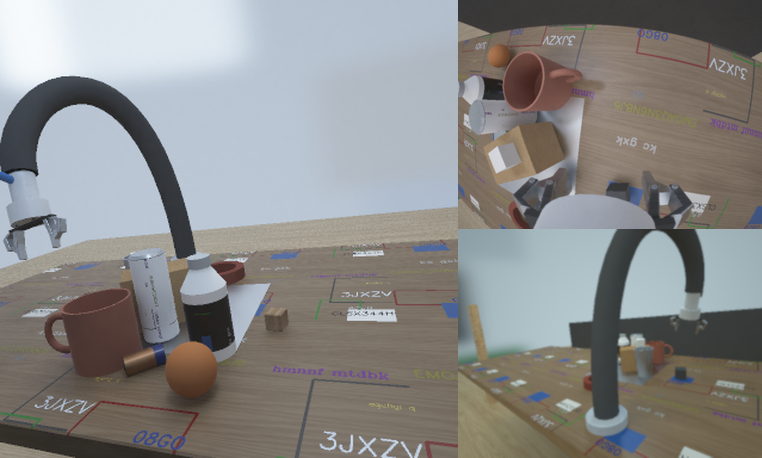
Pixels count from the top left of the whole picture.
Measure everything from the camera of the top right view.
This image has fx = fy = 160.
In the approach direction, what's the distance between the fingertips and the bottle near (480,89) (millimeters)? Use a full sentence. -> The approach depth from the fingertips to the bottle near (480,89) is about 129 mm.
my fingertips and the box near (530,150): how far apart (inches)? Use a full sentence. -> The gap between the jaw tips and the box near (530,150) is about 5.8 in.
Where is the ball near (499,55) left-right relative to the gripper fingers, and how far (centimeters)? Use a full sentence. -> The arm's lateral step to align the jaws with the ball near (499,55) is 24.7 cm left.
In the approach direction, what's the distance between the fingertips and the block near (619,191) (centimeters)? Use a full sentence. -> Ignoring sideways offset, the block near (619,191) is ahead of the fingertips along the tool axis by 8.9 cm.
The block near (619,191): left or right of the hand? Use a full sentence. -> To bring the tool in line with the block near (619,191), nudge it right.
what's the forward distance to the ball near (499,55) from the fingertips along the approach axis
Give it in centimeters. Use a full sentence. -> Measured along the approach axis, the fingertips are short of the ball near (499,55) by 19.1 cm.
